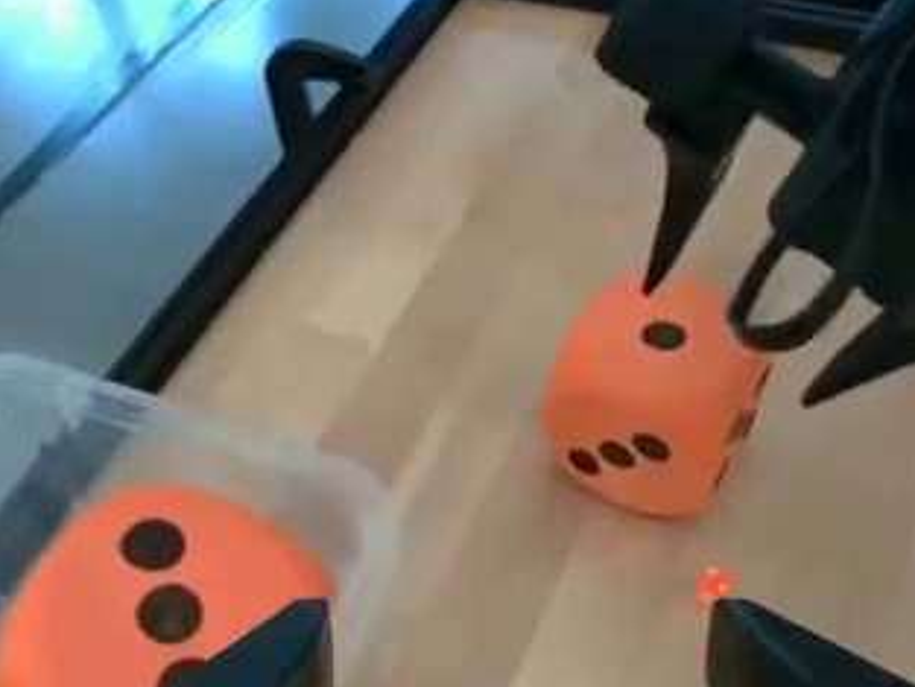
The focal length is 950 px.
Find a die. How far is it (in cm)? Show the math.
Location: (659, 381)
Opposite edges: (611, 498), (697, 284)
Size in pixels = √((697 - 611)² + (498 - 284)²) = 231 px
Real size ≈ 10.2 cm
Distance from the camera = focal length · real size / size in pixels = 950 · 10.2 / 231 = 41.9 cm
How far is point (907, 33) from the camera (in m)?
0.26
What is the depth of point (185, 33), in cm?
230.5
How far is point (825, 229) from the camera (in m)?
0.29
